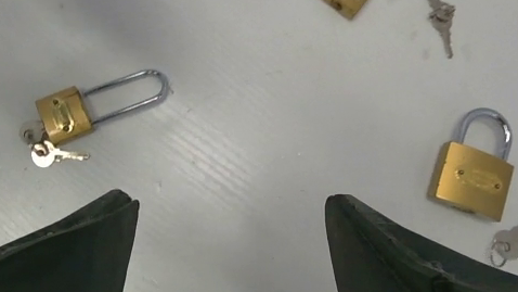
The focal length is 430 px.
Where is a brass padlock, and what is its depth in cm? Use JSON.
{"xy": [67, 121], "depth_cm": 25.6}
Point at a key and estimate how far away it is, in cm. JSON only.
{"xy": [507, 240], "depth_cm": 28.5}
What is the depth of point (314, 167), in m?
0.279
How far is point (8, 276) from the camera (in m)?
0.074
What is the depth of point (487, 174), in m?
0.275
